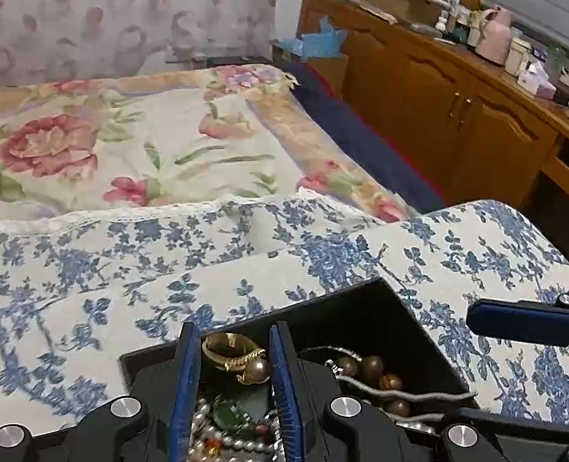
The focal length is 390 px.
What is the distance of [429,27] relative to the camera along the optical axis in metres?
1.42

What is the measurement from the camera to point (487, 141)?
1240mm

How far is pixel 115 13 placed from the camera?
1.48 meters

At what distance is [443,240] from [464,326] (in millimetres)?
89

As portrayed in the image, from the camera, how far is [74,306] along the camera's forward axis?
19.8 centimetres

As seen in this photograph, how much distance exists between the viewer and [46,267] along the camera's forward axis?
17.64 inches

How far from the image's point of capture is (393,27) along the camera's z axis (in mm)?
1459

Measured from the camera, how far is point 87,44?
59.15 inches

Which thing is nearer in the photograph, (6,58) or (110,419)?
(110,419)

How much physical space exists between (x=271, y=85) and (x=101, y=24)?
3.296 feet

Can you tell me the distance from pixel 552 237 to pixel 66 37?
90.98 inches

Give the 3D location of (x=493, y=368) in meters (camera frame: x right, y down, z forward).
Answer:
(0.147, 0.092, 0.226)

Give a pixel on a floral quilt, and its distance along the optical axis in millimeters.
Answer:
(110,137), 833 millimeters

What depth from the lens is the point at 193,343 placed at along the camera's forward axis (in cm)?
10.8

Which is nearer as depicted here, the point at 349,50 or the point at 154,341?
the point at 154,341

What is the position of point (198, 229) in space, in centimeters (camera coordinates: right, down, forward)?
(-14.3, -0.3, 63.7)

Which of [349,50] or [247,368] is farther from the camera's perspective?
[349,50]

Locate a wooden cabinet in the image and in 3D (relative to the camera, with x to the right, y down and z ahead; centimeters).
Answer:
(456, 93), at (66.3, -51.7, 130.0)

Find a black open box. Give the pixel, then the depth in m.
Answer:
(387, 312), 0.183 m

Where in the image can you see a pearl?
[237, 353]

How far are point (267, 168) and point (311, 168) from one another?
0.10 m
